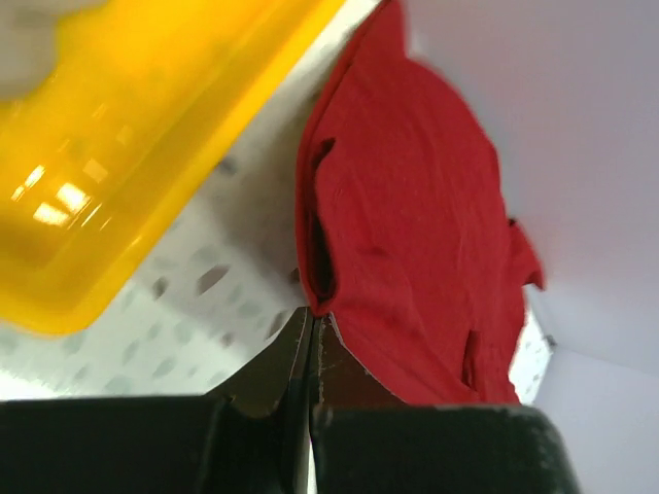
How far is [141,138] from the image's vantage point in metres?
0.23

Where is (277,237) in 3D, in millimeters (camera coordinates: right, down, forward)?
(-44, -10, 304)

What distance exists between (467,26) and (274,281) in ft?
1.00

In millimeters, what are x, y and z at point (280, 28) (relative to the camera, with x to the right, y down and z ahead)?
(-33, -133, 238)

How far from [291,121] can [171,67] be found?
0.09 metres

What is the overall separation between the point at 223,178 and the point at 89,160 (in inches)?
3.14

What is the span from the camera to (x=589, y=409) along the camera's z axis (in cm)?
84.6

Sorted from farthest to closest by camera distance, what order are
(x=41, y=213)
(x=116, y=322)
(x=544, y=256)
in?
(x=544, y=256)
(x=116, y=322)
(x=41, y=213)

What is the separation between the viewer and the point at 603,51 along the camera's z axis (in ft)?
1.11

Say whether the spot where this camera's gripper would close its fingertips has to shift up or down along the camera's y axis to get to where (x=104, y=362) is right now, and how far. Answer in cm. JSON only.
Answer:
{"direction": "down", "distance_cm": 4.2}

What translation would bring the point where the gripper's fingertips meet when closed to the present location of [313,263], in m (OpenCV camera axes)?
(-0.007, -0.015, 0.129)

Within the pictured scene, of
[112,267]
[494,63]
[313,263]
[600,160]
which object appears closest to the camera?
[112,267]

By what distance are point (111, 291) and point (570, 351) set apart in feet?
3.33

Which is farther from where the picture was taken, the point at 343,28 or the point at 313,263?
the point at 343,28

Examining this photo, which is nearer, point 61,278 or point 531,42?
point 61,278

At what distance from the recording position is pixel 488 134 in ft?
1.57

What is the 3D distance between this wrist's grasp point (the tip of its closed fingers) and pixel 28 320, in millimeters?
108

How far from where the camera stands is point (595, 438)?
2.665 feet

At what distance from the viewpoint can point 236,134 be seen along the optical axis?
204 millimetres

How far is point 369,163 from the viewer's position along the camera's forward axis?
0.32 metres

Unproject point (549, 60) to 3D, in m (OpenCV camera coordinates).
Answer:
(0.198, -0.177, 0.369)

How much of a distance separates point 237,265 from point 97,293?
0.398 ft

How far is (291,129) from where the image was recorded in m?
0.30

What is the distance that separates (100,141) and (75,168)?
19mm

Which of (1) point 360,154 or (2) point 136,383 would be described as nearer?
(2) point 136,383

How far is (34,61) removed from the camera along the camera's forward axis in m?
0.17

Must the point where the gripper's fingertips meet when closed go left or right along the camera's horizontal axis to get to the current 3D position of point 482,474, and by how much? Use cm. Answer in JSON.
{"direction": "right", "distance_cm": 1.9}
